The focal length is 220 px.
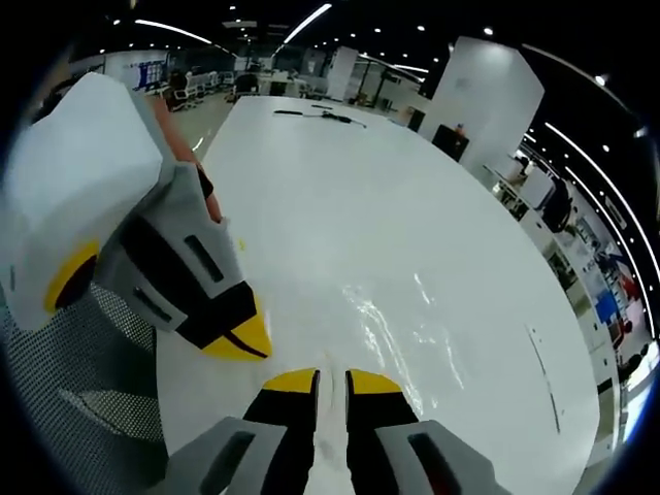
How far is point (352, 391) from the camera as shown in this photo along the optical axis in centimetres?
8.6

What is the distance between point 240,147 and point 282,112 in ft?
1.457

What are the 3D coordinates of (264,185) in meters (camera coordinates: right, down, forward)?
(-0.115, -0.131, 0.345)

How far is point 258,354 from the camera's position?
153mm

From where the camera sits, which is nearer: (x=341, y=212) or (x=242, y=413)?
(x=242, y=413)

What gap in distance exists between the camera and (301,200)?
1.112ft

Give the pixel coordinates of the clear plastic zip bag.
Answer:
(398, 320)

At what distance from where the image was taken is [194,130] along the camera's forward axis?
7.256ft

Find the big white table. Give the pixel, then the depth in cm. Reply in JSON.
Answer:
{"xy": [341, 196], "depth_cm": 37.9}

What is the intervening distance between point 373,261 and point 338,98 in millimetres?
5031

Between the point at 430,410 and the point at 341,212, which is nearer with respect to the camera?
the point at 430,410

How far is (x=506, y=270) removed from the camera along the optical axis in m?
0.401

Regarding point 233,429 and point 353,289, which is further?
point 353,289

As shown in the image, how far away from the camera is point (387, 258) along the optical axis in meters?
0.302

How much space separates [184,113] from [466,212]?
4.747 metres

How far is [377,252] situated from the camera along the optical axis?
1.004ft

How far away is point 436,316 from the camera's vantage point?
25.8 centimetres

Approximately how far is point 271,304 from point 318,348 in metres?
0.064

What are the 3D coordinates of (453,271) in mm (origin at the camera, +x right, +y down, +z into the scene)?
(208, 18, 328)
